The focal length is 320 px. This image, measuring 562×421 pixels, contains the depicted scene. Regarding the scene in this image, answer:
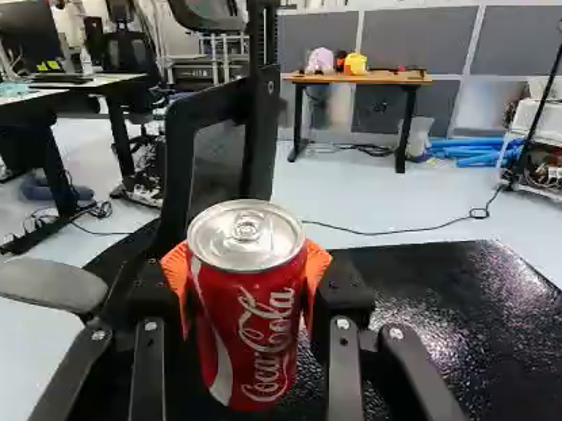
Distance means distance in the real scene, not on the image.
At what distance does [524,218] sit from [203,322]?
8.013 ft

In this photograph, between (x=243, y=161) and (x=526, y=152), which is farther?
(x=526, y=152)

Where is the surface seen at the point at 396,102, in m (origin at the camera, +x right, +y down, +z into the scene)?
(0.972, -0.928, 2.829)

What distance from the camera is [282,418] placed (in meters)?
0.267

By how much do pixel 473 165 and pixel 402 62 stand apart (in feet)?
3.347

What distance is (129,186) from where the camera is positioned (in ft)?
6.848

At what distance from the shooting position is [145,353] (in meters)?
0.111

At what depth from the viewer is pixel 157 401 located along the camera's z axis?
96 mm

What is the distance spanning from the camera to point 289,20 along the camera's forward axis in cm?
268.4

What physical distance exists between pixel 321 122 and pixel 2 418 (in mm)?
2942

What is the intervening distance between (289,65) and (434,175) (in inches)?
60.60

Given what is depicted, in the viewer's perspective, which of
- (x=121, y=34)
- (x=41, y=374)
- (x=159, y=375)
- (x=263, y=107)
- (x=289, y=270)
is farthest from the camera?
(x=121, y=34)

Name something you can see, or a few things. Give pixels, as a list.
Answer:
- red can (256, 335)

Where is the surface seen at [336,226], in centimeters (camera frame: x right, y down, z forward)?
(32.4, 9.6, 198.8)

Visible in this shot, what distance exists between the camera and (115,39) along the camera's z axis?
2.078 meters

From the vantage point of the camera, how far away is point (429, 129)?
2796 mm

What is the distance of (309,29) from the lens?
8.832 ft

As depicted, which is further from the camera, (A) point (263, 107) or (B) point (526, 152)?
(B) point (526, 152)
